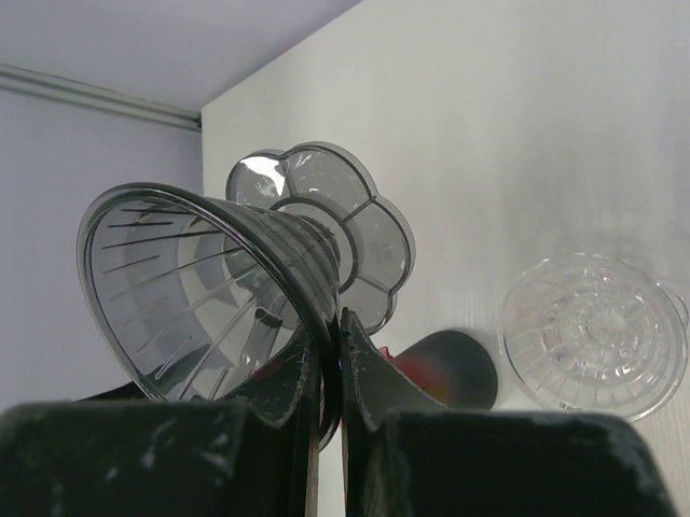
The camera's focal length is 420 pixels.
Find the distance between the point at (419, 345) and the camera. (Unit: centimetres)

Estimated at 38.8 centimetres.

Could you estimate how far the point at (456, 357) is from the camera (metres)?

Roughly 0.367 metres.

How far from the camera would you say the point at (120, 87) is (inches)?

I'd say 28.2 inches.

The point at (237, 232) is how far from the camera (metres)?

Somewhere near 0.117 metres.

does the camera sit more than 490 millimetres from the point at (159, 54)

yes

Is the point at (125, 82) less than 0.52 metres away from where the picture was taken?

no

